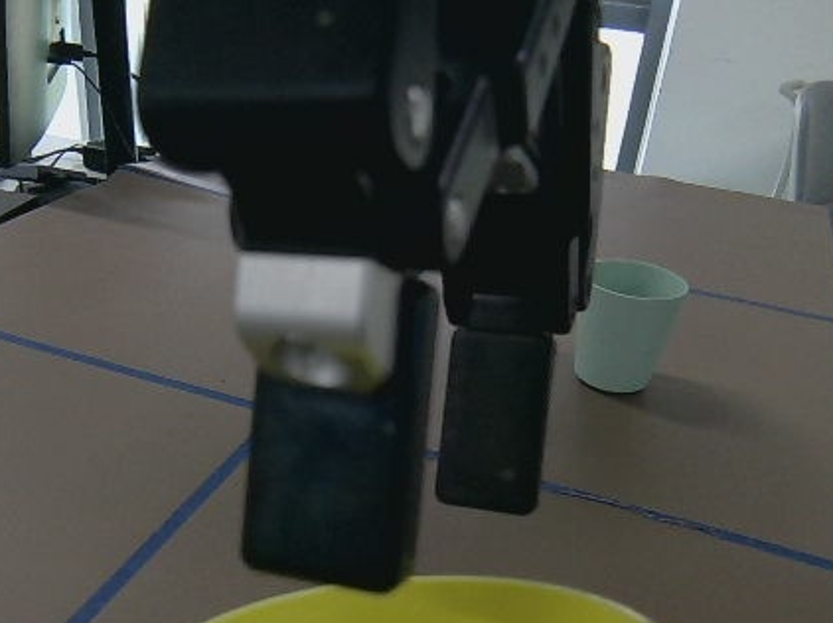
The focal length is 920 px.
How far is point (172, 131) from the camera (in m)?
0.104
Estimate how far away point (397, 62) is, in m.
0.097
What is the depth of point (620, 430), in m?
0.656
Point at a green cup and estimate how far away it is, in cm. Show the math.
Pixel: (624, 326)
Edge pixels: (604, 391), (646, 263)
Apparent span = sqrt((646 - 604)**2 + (391 - 263)**2) = 135 px
Physical span ~ 10.5 cm
Depth = focal length * physical span / apparent span = 920 * 10.5 / 135 = 71.6 cm
